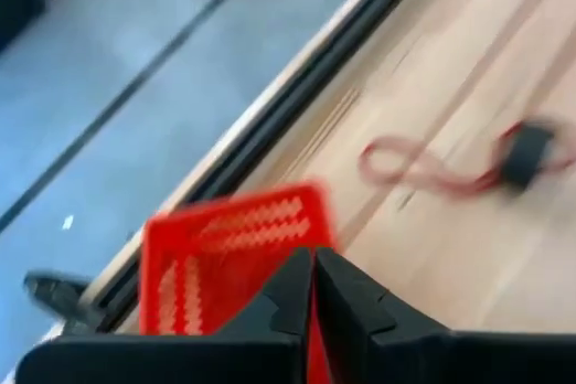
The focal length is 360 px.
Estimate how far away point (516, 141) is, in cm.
21.5
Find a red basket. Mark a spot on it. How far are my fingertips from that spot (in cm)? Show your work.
Where the fingertips would meet: pixel (315, 264), depth ≈ 11.0 cm
Red basket: pixel (220, 244), depth ≈ 24.2 cm
Forward = object depth - fingertip depth = 24.2 - 11.0 = 13.2 cm
Right of the fingertips ≈ -5.2 cm
Down from the fingertips ≈ 1.0 cm
Distance = √(forward² + right² + down²) = √(13.2² + (-5.2)² + 1.0²) = 14.2 cm
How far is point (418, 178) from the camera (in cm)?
24.5
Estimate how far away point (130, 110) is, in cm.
162.7
